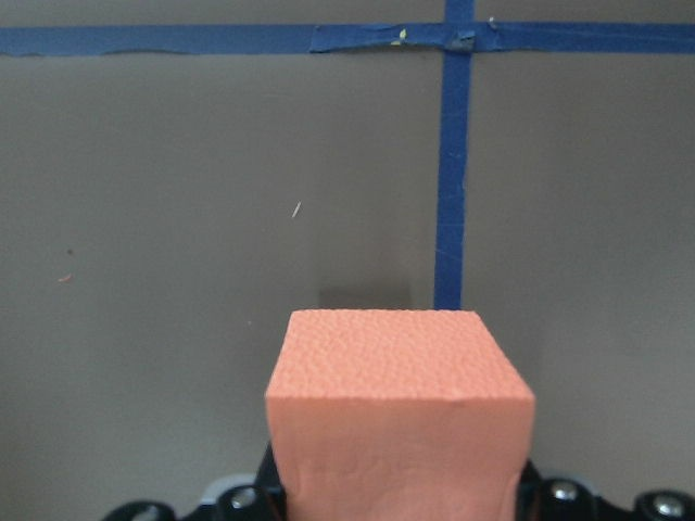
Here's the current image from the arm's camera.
distance camera to the spot at pixel (359, 303) ... 18 centimeters
3D dist the spot at pixel (447, 265) to the spot at pixel (470, 30) ... 8 centimeters
3D dist the spot at pixel (159, 35) to the spot at pixel (330, 178) ... 8 centimeters
real distance the spot at pixel (252, 355) to the spot at pixel (491, 119) ... 12 centimeters
the spot at pixel (252, 355) observed depth ... 19 centimeters
measured depth of the spot at pixel (330, 178) ... 18 centimeters
